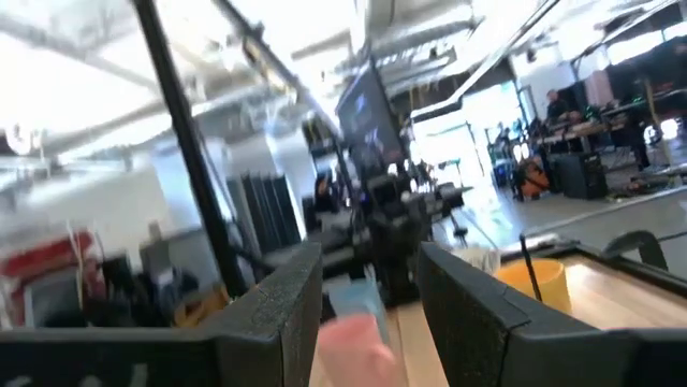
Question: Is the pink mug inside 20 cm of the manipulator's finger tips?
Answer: no

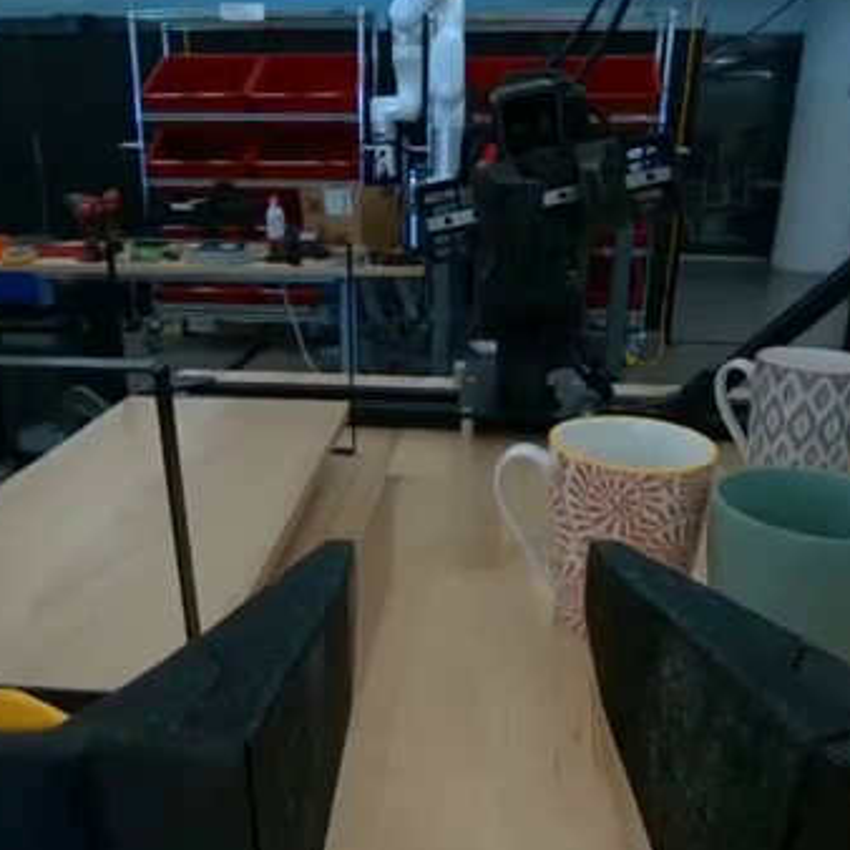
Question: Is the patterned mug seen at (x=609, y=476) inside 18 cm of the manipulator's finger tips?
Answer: no

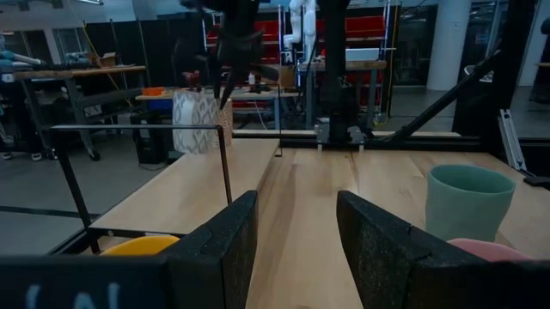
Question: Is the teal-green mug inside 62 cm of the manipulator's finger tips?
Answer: yes

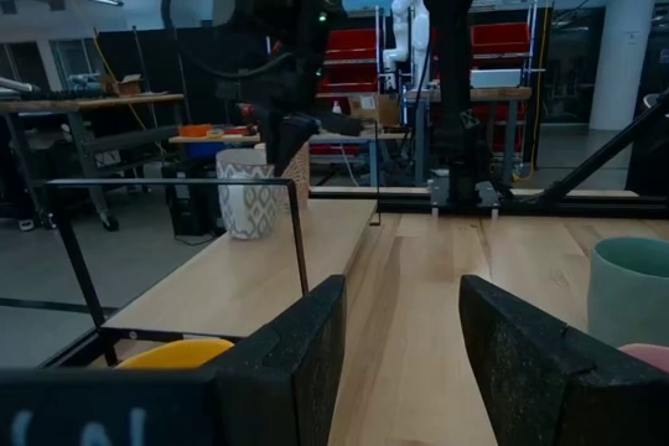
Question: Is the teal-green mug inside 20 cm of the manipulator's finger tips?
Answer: no

